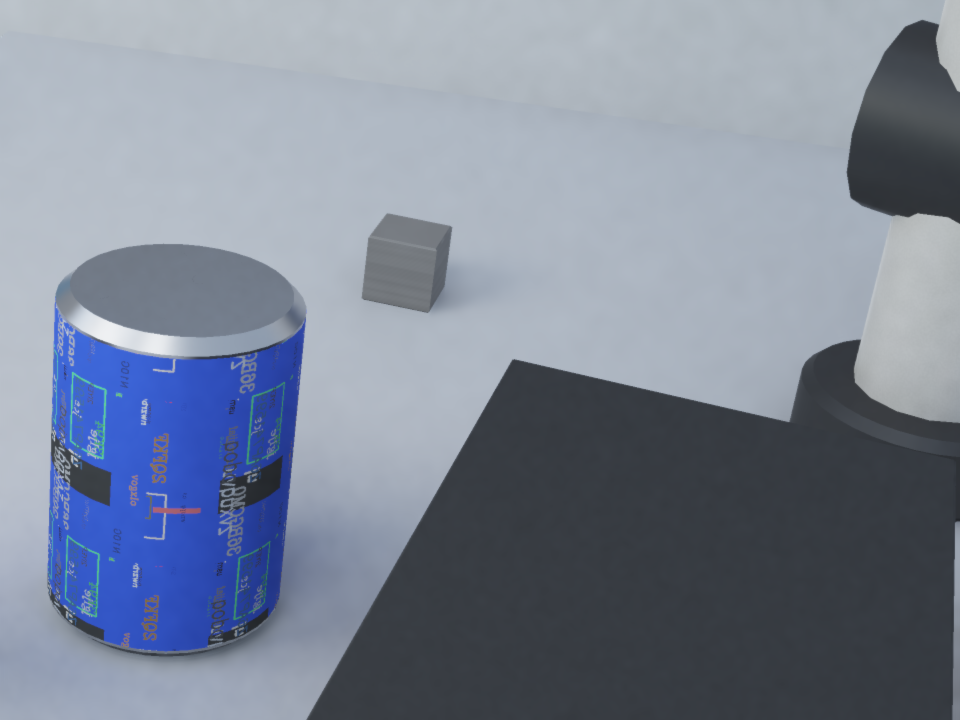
how far away is the block seen at x=406, y=262 from the camera in this shot
31.0 inches.
Camera-wise, the point at x=75, y=14 or the point at x=111, y=612, which is closer?
The point at x=111, y=612.
What's the depth to the can seen at x=171, y=446?
20.0 inches.
How do the point at x=594, y=498 and the point at x=45, y=591 compare, which is closer to the camera?
The point at x=594, y=498.
What distance separates the point at x=897, y=100 from the camera?
25.4 inches.
